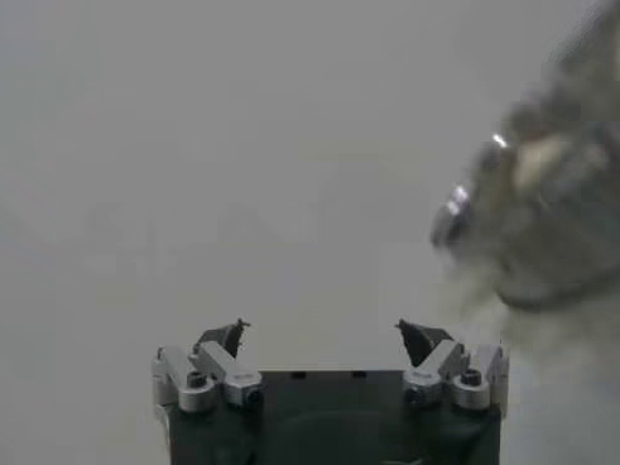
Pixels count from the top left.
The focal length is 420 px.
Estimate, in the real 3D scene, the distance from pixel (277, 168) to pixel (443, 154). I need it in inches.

around 9 in

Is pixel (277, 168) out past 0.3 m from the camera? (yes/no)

yes

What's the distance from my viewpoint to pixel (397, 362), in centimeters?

around 60 cm

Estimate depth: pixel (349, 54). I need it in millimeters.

around 599 mm

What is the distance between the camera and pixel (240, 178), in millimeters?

around 570 mm

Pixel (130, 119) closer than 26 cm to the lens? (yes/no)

no

